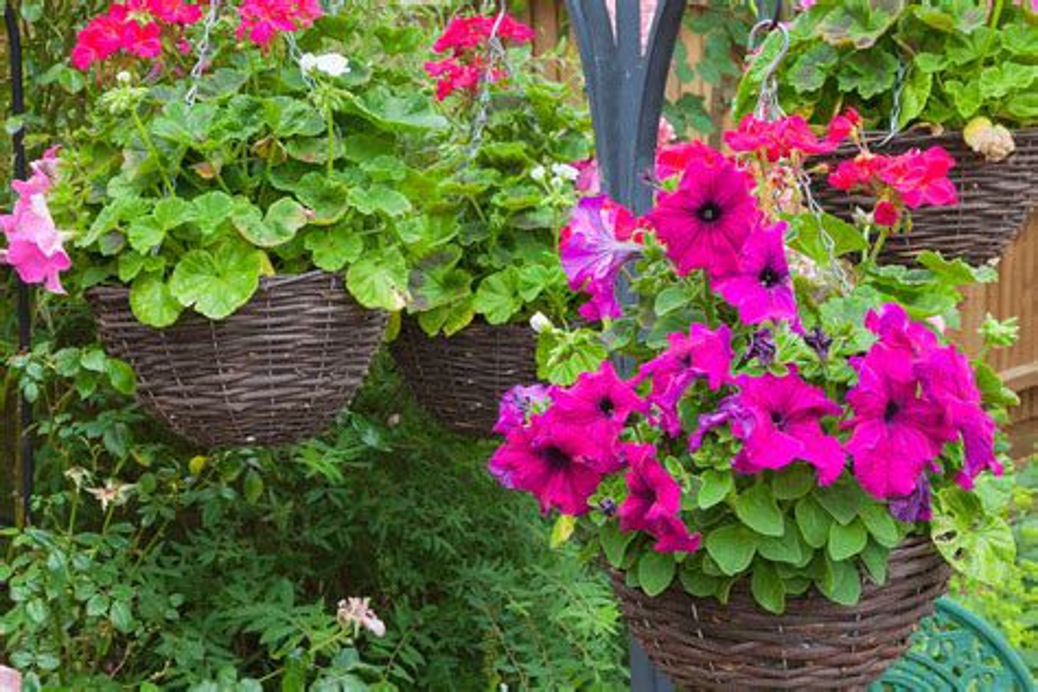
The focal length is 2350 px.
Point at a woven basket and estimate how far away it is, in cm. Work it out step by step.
Location: (248, 362)
Endpoints: (112, 353), (375, 351)
Apparent span = sqrt((375 - 112)^2 + (353 - 351)^2) = 263 px
Real span: about 29.5 cm
Distance from the camera = focal length * real span / apparent span = 2350 * 29.5 / 263 = 263.6 cm
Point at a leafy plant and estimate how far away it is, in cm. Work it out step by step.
Location: (763, 388)
Endpoints: (544, 344), (1004, 441)
Apparent span = sqrt((1004 - 544)^2 + (441 - 344)^2) = 470 px
Real span: about 44.7 cm
Distance from the camera = focal length * real span / apparent span = 2350 * 44.7 / 470 = 223.5 cm
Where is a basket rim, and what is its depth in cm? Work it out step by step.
Location: (261, 285)
Endpoints: (86, 292), (340, 277)
Apparent span = sqrt((340 - 86)^2 + (292 - 277)^2) = 254 px
Real span: about 28.7 cm
Distance from the camera = focal length * real span / apparent span = 2350 * 28.7 / 254 = 265.5 cm
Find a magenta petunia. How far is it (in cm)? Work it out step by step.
Location: (892, 428)
Endpoints: (881, 351), (901, 496)
Apparent span = sqrt((901 - 881)^2 + (496 - 351)^2) = 146 px
Real span: about 13.5 cm
Distance from the camera = focal length * real span / apparent span = 2350 * 13.5 / 146 = 217.3 cm
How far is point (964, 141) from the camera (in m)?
2.624
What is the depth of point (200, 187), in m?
2.663
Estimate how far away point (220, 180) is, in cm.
263.2
